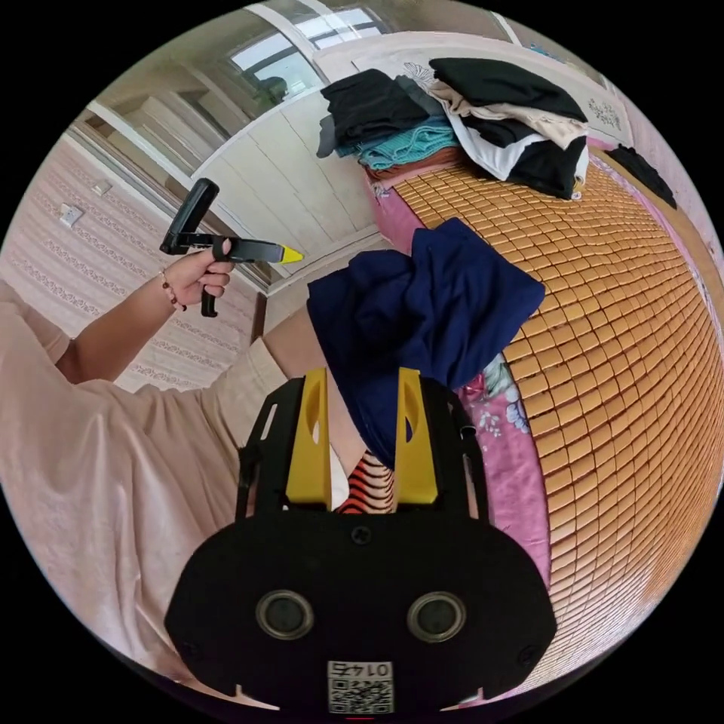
- Which is the more distant of the spot at pixel (194, 286) and the spot at pixel (538, 332)? Answer in a sentence.
- The farther one is the spot at pixel (538, 332).
- Work out how far the spot at pixel (540, 359) is from the camera's viewpoint. A rough figure will do. Tell me briefly.
- Depth: 10 inches.
- Straight-line distance, the spot at pixel (194, 286) to the spot at pixel (541, 401)? A rough figure will do. Tell me briefly.
- 19 inches or so.
- How far away does the spot at pixel (522, 313) sit from the point where this was shot? A rough figure will do. Tell me briefly.
- Roughly 10 inches from the viewpoint.
